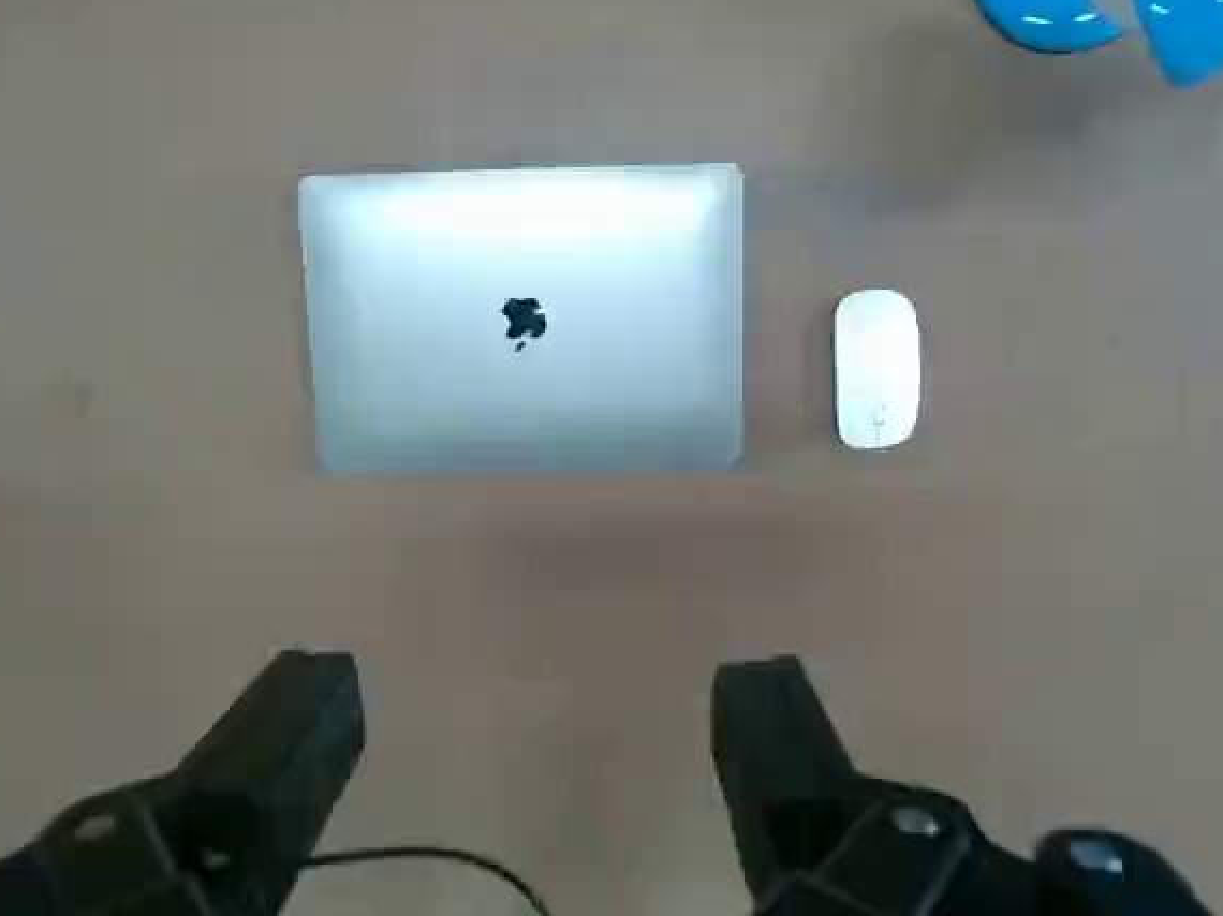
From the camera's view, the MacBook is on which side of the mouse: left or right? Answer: Left
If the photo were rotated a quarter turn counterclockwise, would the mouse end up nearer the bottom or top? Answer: Top
